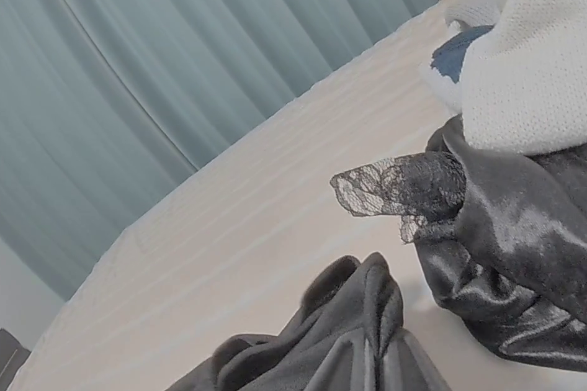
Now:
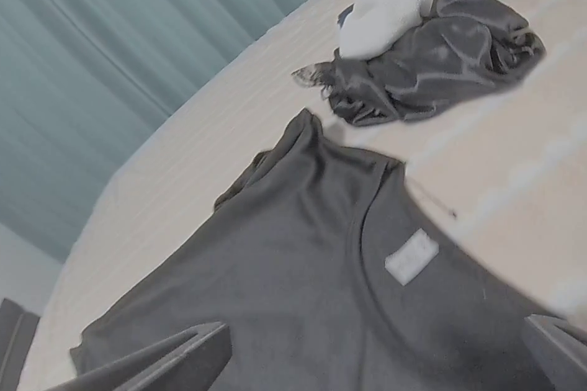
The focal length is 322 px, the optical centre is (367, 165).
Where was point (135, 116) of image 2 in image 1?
[157, 164]
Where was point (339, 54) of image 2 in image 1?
[464, 138]
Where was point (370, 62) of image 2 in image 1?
[552, 168]
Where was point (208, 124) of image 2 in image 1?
[215, 202]
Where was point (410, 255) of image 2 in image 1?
out of view
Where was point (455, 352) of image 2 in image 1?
out of view
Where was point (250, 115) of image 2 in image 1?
[264, 209]
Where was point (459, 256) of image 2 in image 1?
out of view
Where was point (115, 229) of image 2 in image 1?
[89, 316]
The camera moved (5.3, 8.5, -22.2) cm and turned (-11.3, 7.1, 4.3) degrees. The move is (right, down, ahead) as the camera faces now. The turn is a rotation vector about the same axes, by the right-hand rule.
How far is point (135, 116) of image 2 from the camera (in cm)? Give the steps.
Same point in image 1: (157, 164)
Lens distortion: too large to triangulate
Depth by eye ≈ 146.3 cm
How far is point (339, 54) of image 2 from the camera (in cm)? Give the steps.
Same point in image 1: (464, 138)
Lens distortion: small
With the camera's turn undone = (464, 138) rotated by (11.3, -7.1, -4.3) degrees = (420, 68)
Disparity in x = 420 - 339 = 81 px
Pixels from centre = 420 - 367 = 53 px
Depth = (focal length × move right - pixels from centre × move ahead) / disparity = (322 × 5.3 - 53 × (-22.2)) / 81 = (1706.6 - (-1176.6)) / 81 = 2883.2 / 81 = 35.6 cm
